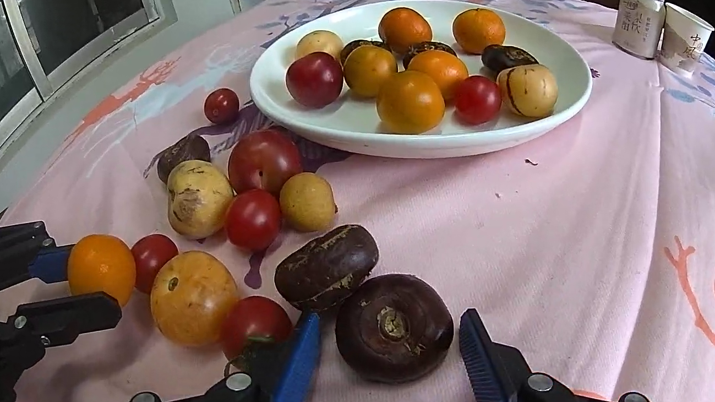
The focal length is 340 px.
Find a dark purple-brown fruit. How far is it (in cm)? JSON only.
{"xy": [393, 329], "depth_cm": 11.2}
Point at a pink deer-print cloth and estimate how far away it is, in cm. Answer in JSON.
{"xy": [647, 247], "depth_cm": 13.8}
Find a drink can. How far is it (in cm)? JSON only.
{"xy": [638, 21], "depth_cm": 27.3}
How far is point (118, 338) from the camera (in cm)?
12.9
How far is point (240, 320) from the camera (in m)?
0.113
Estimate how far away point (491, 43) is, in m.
0.248
